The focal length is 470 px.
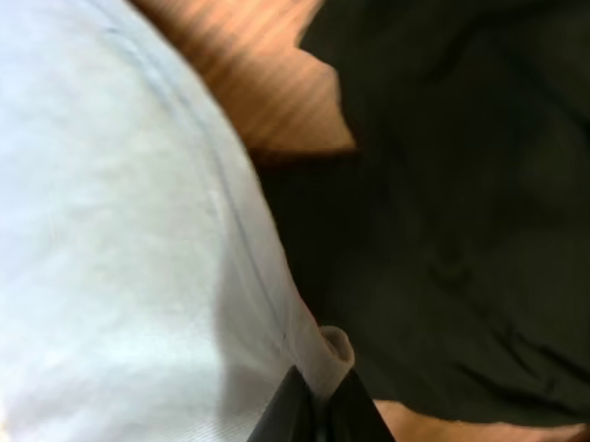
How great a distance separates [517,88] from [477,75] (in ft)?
0.069

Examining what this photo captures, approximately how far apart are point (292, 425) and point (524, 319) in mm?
235

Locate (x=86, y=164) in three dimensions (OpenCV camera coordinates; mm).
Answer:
(-107, -29, 245)

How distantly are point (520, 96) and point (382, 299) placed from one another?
13.0 cm

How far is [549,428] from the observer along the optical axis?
28.8 centimetres

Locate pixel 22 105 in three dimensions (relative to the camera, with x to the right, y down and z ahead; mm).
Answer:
(-137, -58, 240)

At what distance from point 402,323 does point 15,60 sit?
24.7cm

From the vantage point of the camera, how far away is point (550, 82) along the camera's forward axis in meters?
0.204

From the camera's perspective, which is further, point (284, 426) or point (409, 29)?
point (409, 29)

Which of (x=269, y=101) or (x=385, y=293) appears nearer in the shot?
(x=269, y=101)

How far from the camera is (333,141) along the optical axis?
24.8cm

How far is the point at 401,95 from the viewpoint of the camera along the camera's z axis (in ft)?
0.720

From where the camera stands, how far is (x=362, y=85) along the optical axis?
22.1 cm

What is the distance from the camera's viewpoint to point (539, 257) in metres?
0.243

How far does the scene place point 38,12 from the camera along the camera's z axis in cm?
22.8

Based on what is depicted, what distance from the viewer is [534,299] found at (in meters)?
0.253

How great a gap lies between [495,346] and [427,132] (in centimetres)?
13.6

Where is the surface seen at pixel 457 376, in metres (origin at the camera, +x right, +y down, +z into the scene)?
(0.100, 0.095, 0.280)

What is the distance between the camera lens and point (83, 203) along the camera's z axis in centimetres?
25.2

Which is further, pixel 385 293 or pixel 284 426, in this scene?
pixel 385 293

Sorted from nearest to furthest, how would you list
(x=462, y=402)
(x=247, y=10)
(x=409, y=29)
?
1. (x=409, y=29)
2. (x=247, y=10)
3. (x=462, y=402)

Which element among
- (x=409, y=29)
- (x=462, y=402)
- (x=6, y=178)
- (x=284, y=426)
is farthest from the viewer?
(x=462, y=402)

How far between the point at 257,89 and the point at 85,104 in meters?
0.086
